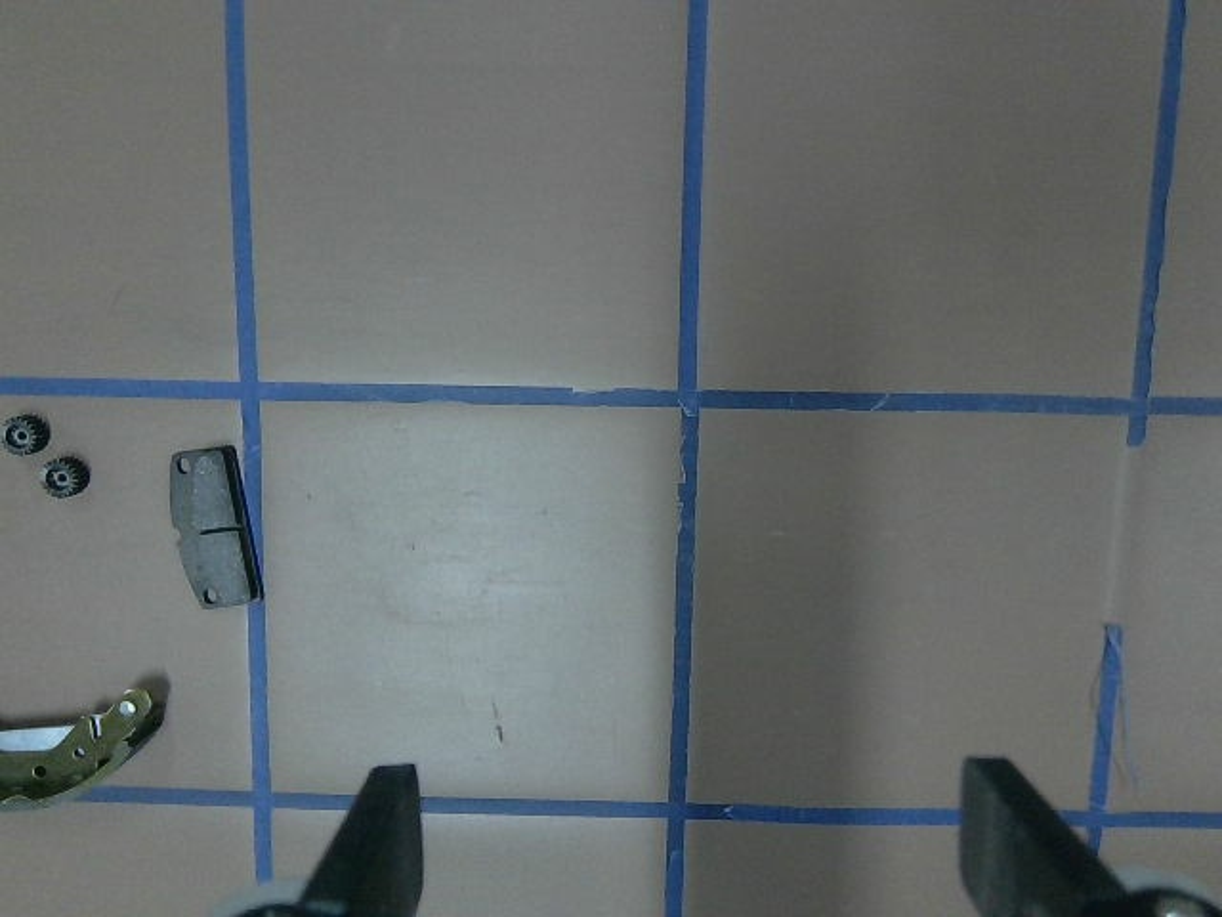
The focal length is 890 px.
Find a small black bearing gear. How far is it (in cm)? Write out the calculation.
Location: (65, 476)
Endpoints: (41, 477), (88, 477)
Apparent size = 88 − 41 = 47 px
True size ≈ 2.5 cm
Depth = focal length × true size / apparent size = 890 × 2.5 / 47 = 47.3 cm
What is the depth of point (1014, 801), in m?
0.127
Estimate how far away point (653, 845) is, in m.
0.515
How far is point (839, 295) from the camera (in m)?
0.470
